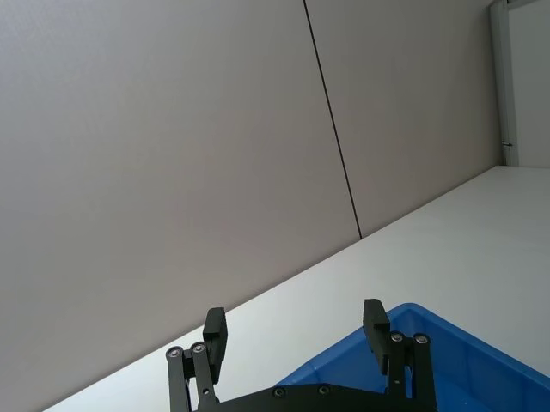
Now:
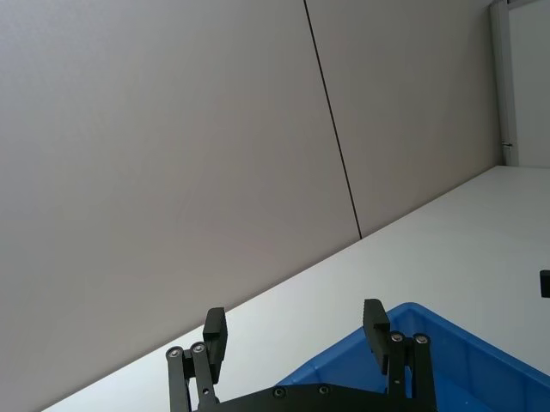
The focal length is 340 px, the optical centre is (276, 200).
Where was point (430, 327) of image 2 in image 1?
[430, 327]
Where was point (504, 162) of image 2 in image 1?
[504, 162]
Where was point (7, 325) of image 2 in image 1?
[8, 325]
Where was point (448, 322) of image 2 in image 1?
[447, 322]
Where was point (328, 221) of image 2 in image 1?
[328, 222]
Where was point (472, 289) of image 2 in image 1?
[472, 289]
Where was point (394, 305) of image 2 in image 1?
[394, 305]
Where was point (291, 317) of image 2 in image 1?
[292, 317]
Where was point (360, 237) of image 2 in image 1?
[360, 237]
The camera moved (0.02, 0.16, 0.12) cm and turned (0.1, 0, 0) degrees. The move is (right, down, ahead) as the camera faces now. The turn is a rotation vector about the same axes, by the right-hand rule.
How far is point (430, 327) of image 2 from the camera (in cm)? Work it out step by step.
Same point in image 1: (430, 327)
Lens distortion: small
Corrected for the turn = (430, 327) rotated by (-0.1, 0, 0) degrees = (430, 328)
Parallax in y = 328 - 327 = 1 px, too small to triangulate
Depth ~ 31.9 cm
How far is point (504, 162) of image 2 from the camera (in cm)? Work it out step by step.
Same point in image 1: (504, 162)
Lens distortion: small
Corrected for the turn = (504, 162) rotated by (-0.1, 0, 0) degrees = (504, 163)
Parallax in y = 163 - 162 = 1 px, too small to triangulate
Depth ~ 77.0 cm
